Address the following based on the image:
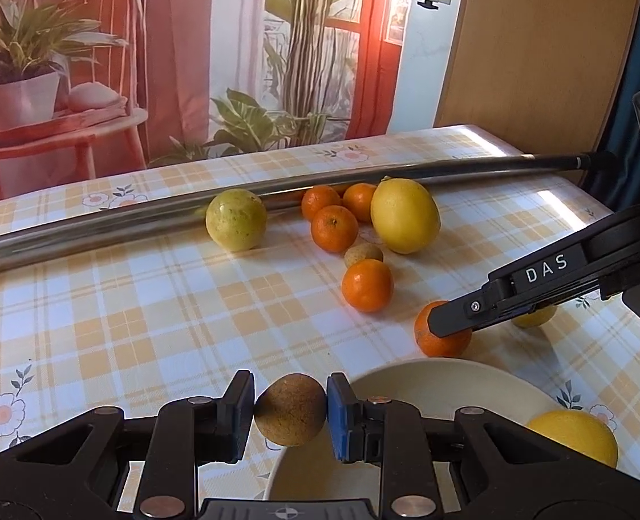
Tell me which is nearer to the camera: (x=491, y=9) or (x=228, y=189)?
(x=228, y=189)

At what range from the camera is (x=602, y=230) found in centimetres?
14.7

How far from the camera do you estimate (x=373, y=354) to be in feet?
0.887

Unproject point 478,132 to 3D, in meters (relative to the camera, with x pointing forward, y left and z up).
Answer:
(0.672, -0.274, 0.219)

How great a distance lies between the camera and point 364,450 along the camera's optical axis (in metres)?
0.104

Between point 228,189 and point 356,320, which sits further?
point 228,189

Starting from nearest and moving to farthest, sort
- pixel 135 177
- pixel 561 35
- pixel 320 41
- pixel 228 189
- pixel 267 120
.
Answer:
pixel 228 189, pixel 135 177, pixel 561 35, pixel 320 41, pixel 267 120

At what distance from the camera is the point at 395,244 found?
34.0cm

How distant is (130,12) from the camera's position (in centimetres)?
54.3

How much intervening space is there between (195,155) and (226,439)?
737 mm

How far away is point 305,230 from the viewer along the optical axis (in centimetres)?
36.6

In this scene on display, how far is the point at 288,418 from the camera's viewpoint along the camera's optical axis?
13.6cm

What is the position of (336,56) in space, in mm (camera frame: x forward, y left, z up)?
(737, -36, 382)

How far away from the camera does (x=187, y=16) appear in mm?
591

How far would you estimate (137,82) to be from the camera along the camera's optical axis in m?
0.625

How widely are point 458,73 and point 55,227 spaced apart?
68.1 cm

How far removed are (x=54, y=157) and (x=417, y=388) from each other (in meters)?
0.692

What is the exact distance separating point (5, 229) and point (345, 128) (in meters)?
0.667

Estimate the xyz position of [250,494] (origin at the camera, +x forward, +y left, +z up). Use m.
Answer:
(0.186, 0.033, -0.116)

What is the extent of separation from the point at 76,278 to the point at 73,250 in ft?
0.096

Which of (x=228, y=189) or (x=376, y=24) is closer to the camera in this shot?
(x=228, y=189)

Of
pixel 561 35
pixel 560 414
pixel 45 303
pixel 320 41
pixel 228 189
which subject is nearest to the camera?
pixel 560 414

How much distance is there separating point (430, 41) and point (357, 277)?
103.6 centimetres
